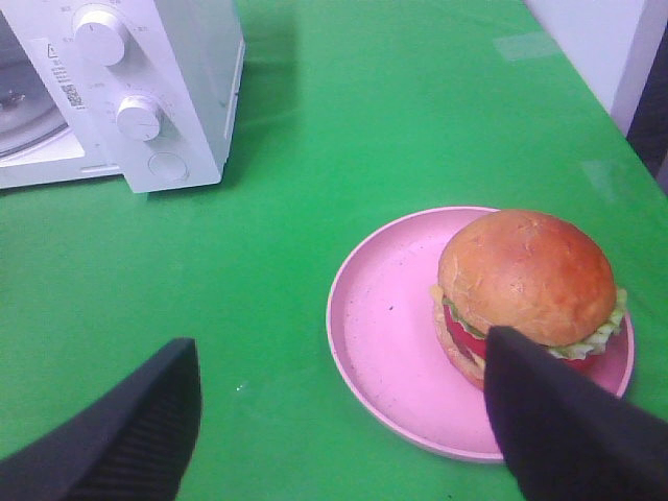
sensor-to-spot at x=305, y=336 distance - 16.4 inches
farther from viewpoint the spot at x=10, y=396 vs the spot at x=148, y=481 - The spot at x=10, y=396
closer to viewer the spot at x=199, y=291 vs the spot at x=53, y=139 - The spot at x=199, y=291
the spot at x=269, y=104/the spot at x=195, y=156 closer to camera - The spot at x=195, y=156
